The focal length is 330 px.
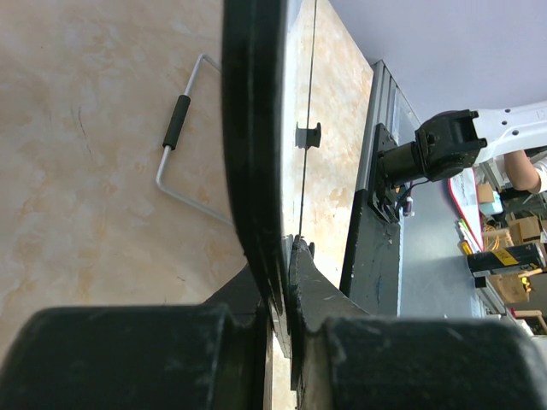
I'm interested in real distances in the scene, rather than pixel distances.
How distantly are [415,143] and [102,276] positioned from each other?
46.7 centimetres

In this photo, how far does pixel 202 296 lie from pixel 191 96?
0.174 m

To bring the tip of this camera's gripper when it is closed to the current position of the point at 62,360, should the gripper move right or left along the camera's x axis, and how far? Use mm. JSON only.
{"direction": "left", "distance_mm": 21}

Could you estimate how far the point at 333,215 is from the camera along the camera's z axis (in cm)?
42.7

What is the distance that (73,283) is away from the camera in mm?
194

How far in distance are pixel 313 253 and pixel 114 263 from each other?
21.6 centimetres

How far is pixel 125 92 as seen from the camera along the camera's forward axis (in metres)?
0.250

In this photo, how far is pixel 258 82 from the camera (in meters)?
0.046

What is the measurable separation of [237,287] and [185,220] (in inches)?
7.11

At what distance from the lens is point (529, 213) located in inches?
164.15

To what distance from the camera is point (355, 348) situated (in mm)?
31

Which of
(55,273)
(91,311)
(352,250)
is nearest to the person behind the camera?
(91,311)

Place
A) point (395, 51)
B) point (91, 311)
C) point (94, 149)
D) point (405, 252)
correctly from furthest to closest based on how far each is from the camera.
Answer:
point (395, 51), point (405, 252), point (94, 149), point (91, 311)

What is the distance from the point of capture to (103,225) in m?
0.215

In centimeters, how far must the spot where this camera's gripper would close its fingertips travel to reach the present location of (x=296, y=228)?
21.0

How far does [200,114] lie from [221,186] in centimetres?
6.8

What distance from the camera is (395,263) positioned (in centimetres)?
51.4

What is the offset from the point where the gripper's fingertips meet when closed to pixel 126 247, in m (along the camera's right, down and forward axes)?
(-0.102, 0.009, 0.073)

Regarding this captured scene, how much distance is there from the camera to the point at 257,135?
0.158ft

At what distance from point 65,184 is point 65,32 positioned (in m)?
0.110

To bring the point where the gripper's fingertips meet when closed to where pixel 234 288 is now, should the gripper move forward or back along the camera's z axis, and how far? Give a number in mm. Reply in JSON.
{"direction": "back", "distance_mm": 58}

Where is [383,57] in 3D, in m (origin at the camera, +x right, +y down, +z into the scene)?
(0.235, -0.330, 0.739)

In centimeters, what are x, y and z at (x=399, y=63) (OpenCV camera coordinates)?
(27.2, -31.8, 74.2)

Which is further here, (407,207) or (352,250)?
(407,207)

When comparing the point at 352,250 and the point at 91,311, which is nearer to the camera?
the point at 91,311

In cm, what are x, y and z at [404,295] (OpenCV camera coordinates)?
(19.6, 14.0, 51.4)
